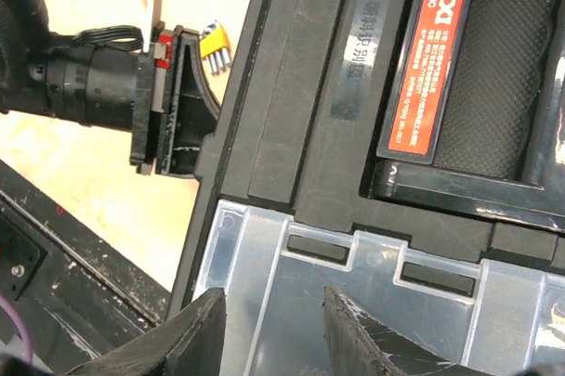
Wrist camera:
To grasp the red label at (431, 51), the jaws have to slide right.
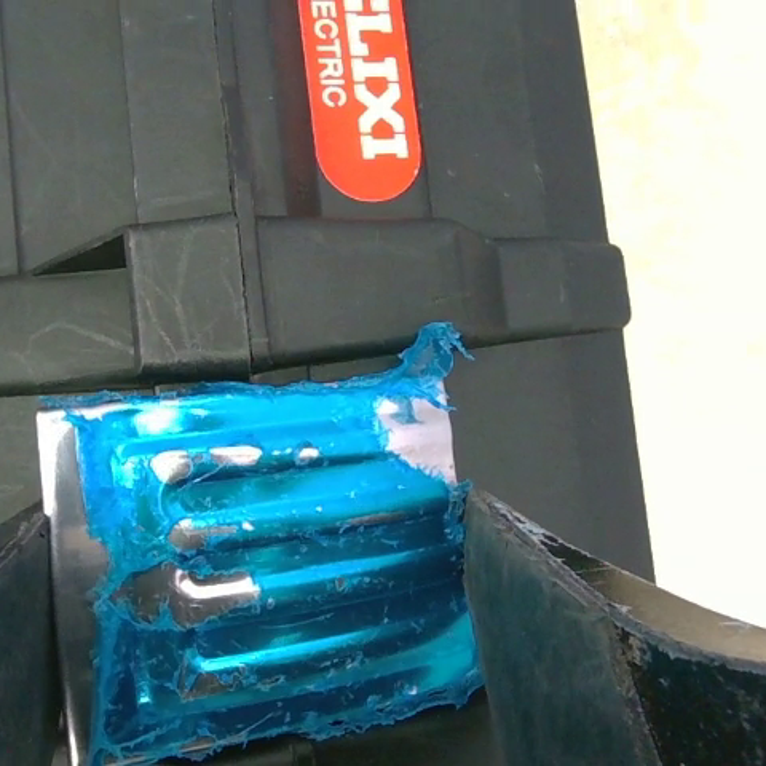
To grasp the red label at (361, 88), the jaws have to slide right.
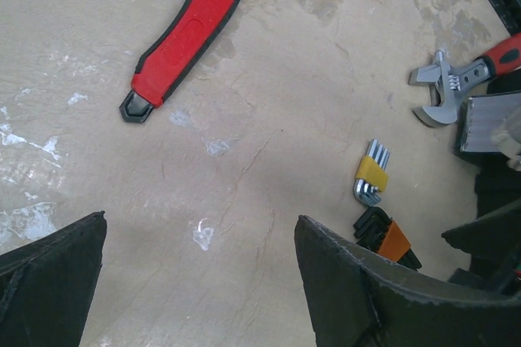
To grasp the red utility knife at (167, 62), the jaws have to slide left.
